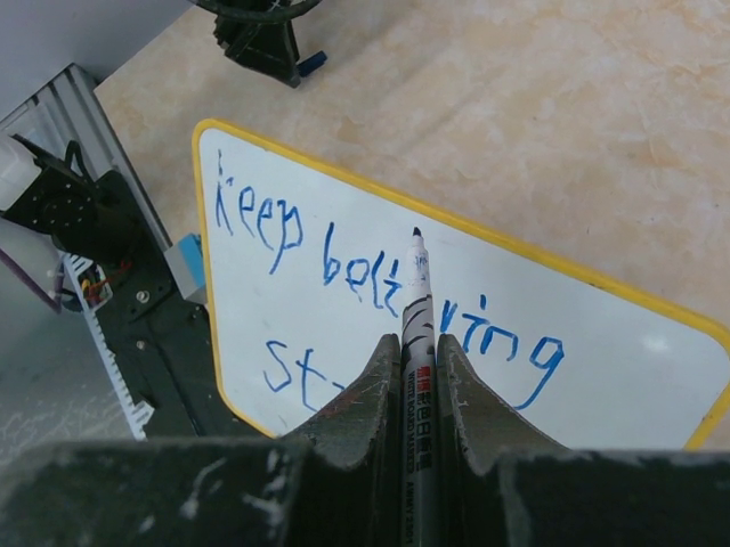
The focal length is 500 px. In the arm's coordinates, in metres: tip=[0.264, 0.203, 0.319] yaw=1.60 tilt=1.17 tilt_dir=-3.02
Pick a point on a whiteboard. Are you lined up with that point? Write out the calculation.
Whiteboard: pixel (610, 365)
Going straight down, the gripper lands at: (508, 397)
Gap right in the image ≈ 0.067 m
Gap up in the image ≈ 0.005 m
Image right, in the arm's axes = (cos(yaw), sin(yaw)) = (cos(1.60), sin(1.60)) = (-0.029, 1.000)
Image up, in the arm's axes = (-sin(yaw), cos(yaw)) = (-1.000, -0.029)
Move = gap right * image right + gap up * image up = 0.067 * (-0.029, 1.000) + 0.005 * (-1.000, -0.029) = (-0.007, 0.067) m
Target = tip + move = (0.264, 0.203) + (-0.007, 0.067) = (0.257, 0.270) m
Length of the move = sqrt((-0.007)^2 + 0.067^2) = 0.067 m
Lined up (within 0.02 m)? 0.067 >= 0.02, so no
